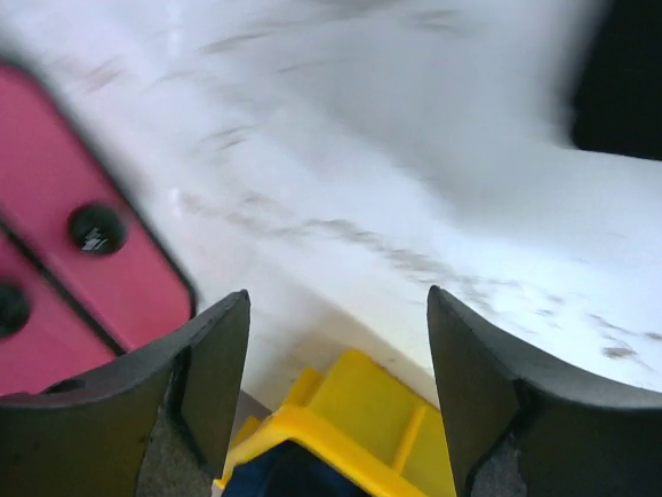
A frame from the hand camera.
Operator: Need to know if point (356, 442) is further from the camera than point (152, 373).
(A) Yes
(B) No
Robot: (A) Yes
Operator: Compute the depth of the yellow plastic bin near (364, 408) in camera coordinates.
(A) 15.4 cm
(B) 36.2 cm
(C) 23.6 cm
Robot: (C) 23.6 cm
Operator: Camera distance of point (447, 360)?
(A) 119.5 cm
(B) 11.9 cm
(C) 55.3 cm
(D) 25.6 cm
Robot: (B) 11.9 cm
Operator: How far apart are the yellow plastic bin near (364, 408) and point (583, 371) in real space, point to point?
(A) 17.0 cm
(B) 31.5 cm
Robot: (A) 17.0 cm
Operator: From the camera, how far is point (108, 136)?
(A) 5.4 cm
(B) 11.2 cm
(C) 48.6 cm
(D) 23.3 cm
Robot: (D) 23.3 cm
